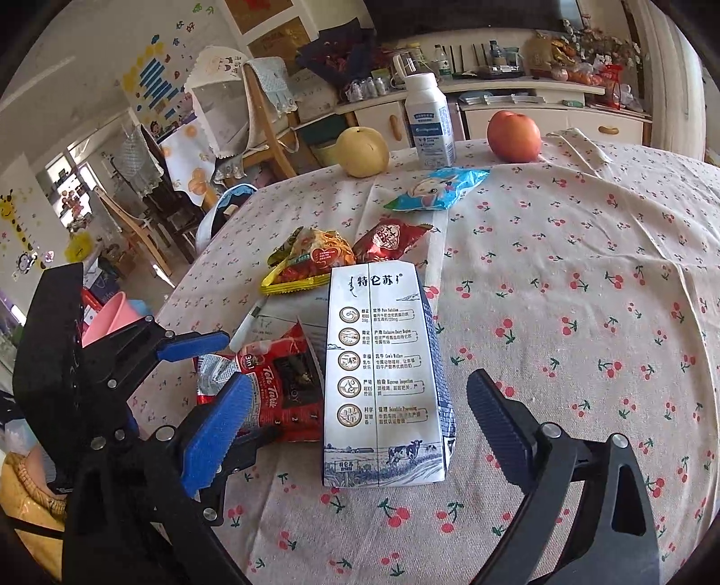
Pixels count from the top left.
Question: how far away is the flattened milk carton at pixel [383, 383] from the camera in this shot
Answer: Roughly 0.129 metres

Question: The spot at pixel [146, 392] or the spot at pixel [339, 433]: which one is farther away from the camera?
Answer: The spot at pixel [146, 392]

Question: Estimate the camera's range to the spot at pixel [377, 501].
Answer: Roughly 0.117 metres

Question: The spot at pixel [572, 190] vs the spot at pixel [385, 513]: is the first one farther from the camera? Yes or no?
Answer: Yes

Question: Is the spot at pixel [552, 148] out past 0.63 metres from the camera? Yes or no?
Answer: No

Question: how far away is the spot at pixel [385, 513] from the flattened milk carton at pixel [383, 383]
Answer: Roughly 0.072 metres

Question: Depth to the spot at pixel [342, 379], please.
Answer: Roughly 0.129 metres

